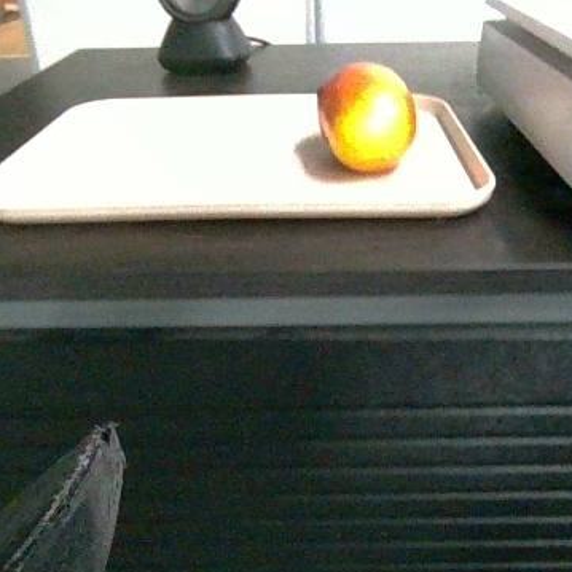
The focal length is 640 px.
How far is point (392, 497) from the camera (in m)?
0.372
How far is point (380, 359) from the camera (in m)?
0.330
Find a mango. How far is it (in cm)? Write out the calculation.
Location: (367, 117)
Edges: (319, 118), (416, 118)
Apparent size = 416 - 319 = 97 px
Physical size ≈ 6.1 cm
Depth = focal length × physical size / apparent size = 640 × 6.1 / 97 = 40.2 cm
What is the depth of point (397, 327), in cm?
32.9
